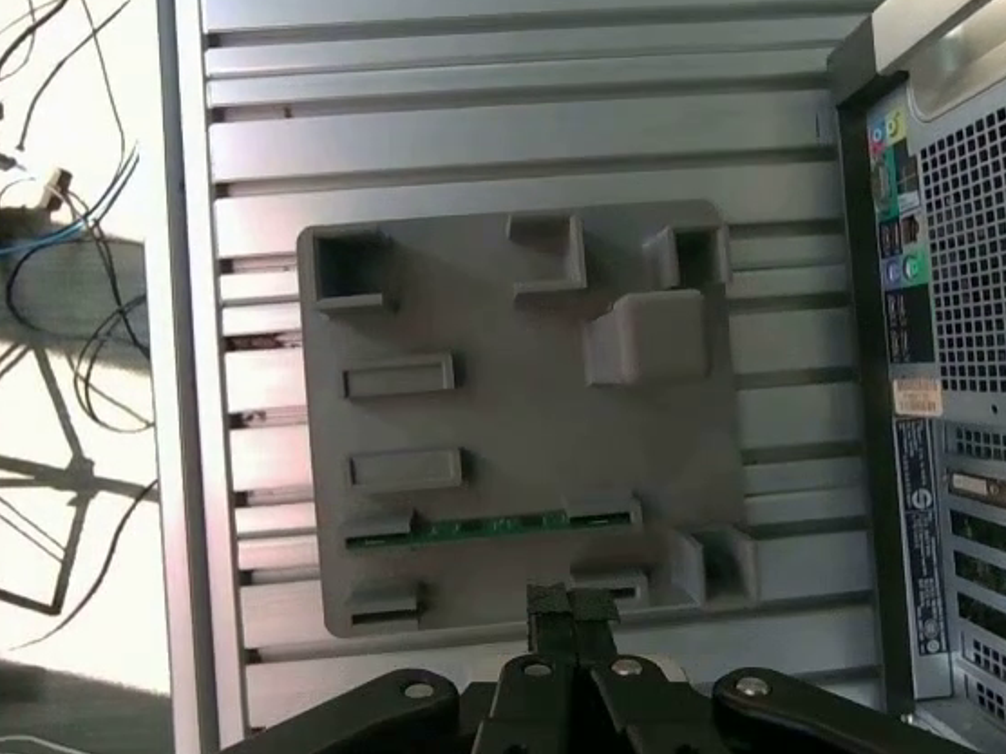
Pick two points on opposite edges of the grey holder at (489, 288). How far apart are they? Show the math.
Actual span ~ 21.8 cm
Opposite edges: (309, 433), (737, 399)
Span in pixels = sqrt((737 - 309)**2 + (433 - 399)**2) = 429 px
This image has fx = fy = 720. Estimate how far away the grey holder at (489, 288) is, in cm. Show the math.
Depth = focal length * actual span / span in pixels = 720 * 21.8 / 429 = 36.6 cm
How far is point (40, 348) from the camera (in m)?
1.166
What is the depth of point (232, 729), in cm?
35.5
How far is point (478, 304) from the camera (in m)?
0.364
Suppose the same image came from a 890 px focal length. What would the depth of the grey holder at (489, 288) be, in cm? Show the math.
Depth = focal length * actual span / span in pixels = 890 * 21.8 / 429 = 45.2 cm
